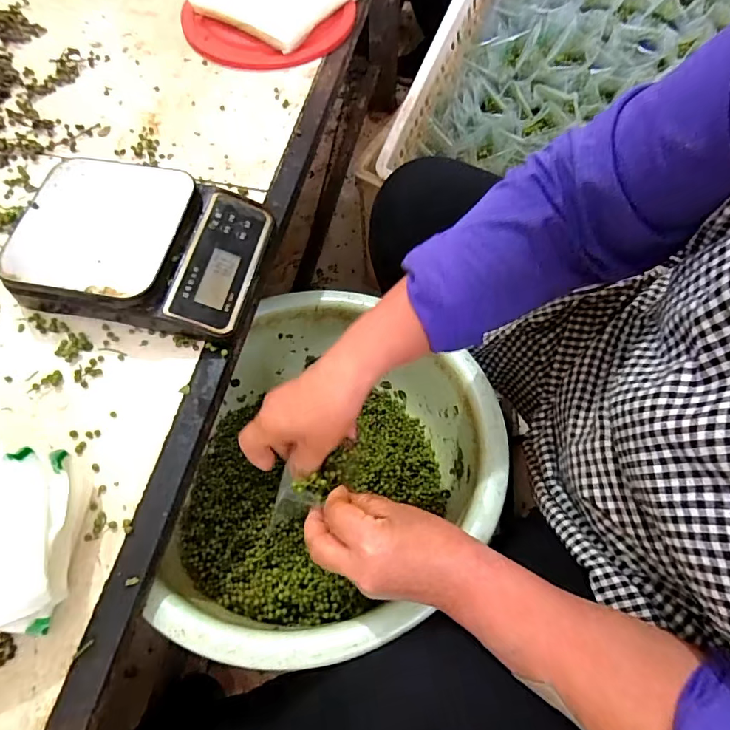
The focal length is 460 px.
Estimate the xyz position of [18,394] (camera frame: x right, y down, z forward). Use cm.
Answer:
(-30.6, 2.6, 40.3)

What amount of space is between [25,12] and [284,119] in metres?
0.437

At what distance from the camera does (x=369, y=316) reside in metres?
0.343

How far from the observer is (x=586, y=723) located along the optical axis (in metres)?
0.272

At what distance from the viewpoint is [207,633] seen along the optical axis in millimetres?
346

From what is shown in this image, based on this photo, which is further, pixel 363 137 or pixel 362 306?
pixel 363 137

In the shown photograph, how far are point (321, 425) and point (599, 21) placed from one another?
2.389ft

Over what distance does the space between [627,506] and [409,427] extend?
0.284 metres

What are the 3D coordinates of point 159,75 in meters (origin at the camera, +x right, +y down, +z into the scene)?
(-0.258, -0.364, 0.574)

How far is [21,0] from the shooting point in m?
0.650

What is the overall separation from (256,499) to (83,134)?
18.46 inches

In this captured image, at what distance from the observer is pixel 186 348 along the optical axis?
0.418m

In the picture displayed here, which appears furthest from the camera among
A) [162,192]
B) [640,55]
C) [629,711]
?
[640,55]

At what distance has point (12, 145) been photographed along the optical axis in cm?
52.8

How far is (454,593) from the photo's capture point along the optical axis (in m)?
0.314

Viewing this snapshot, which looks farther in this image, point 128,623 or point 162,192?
point 162,192

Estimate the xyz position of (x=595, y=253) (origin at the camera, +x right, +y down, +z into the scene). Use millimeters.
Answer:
(166, -80, 329)

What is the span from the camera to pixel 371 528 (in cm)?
31.0

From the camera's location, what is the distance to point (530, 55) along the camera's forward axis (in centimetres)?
70.7

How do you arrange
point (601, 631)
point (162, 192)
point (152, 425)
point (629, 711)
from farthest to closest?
point (162, 192), point (152, 425), point (601, 631), point (629, 711)

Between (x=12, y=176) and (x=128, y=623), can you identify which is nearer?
(x=128, y=623)

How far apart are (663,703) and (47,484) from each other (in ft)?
1.359

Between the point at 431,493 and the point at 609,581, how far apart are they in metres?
0.204
